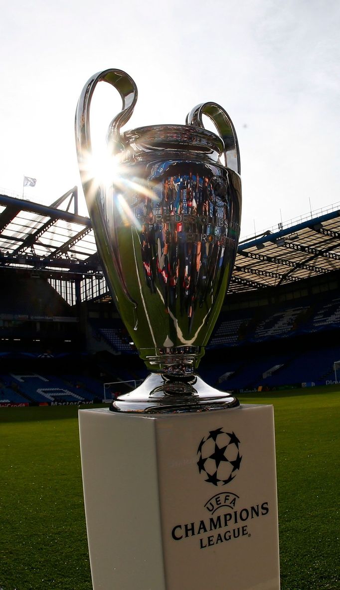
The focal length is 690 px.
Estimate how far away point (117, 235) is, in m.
1.41
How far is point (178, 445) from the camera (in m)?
1.31
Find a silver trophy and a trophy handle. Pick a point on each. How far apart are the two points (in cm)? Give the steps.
Silver trophy: at (165, 239), depth: about 137.1 cm
Trophy handle: at (115, 147), depth: about 149.6 cm
Offset across the image: about 23.6 cm
Depth offset = 149.6 - 137.1 = 12.5 cm
Straight-line distance = sqrt(offset across the image^2 + depth offset^2) = sqrt(23.6^2 + 12.5^2) = 26.7 cm
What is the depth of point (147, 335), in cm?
143.7
